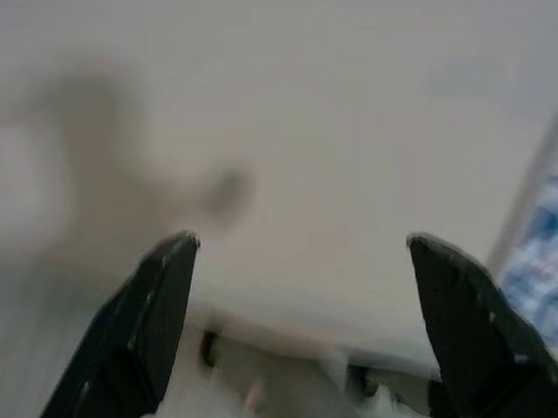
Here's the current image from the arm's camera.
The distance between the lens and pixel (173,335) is 8.6 cm.
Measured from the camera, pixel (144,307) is 7.3 cm away.
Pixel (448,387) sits 8.5 cm from the camera.
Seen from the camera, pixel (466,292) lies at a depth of 7.8 cm.
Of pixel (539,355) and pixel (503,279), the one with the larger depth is pixel (503,279).
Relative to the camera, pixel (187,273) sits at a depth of 10.0 cm.
